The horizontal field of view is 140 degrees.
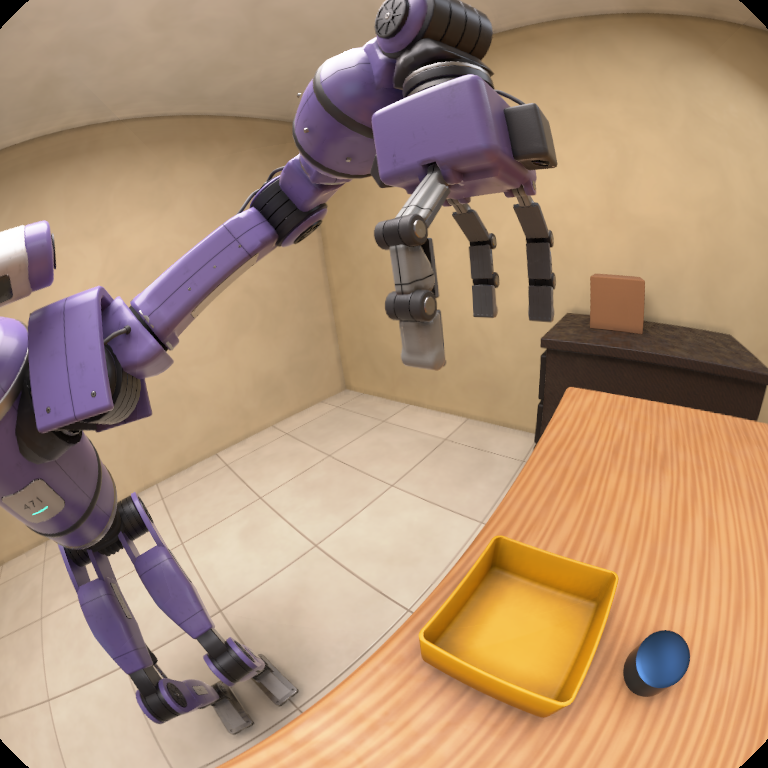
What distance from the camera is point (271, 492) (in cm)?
171.6

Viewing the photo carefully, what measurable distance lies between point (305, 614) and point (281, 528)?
54.0 cm

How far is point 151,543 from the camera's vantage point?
1.279 meters

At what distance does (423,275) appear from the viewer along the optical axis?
0.139 m

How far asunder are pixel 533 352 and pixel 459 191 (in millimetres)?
1797

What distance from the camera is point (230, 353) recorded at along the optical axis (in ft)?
7.188

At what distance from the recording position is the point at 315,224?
0.406 meters

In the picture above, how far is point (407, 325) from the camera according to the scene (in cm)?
15.1

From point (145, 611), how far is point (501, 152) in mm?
1779

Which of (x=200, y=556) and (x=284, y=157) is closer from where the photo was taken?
(x=200, y=556)

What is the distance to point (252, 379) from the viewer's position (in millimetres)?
2367

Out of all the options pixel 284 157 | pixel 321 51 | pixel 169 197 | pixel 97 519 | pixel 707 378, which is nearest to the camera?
pixel 97 519

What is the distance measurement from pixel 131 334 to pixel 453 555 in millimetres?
1321

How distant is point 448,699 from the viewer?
18.3 cm

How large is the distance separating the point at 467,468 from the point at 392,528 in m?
0.593

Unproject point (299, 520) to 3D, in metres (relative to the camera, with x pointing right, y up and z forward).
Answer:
(-0.435, -0.703, 1.481)

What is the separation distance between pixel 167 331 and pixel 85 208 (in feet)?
6.977

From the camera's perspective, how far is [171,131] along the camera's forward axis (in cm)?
138.8

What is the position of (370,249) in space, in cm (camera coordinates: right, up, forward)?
(-10.5, 105.0, 230.9)

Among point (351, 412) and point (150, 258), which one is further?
point (351, 412)

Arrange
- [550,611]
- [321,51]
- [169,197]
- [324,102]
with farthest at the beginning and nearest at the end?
[169,197], [321,51], [550,611], [324,102]

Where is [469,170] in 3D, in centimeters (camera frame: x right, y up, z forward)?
(4.8, 12.0, 14.4)

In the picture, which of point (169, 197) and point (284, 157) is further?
point (284, 157)
